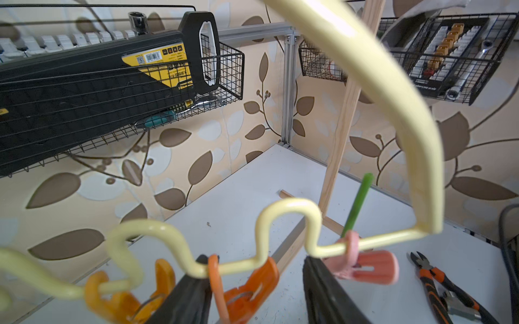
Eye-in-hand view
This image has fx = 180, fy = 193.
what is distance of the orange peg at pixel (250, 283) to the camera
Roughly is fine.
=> Approx. 98 mm.
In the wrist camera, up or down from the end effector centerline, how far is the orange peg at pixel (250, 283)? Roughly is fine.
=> Down 12 mm.
